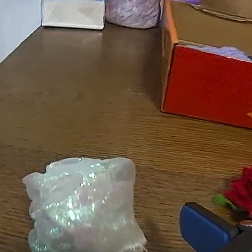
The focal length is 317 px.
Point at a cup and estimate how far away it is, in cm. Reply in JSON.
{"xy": [85, 214], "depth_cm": 13.5}
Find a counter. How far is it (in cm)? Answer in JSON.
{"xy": [65, 98], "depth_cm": 31.4}
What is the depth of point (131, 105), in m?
0.309
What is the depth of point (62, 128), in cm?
27.3
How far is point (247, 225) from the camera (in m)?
0.094
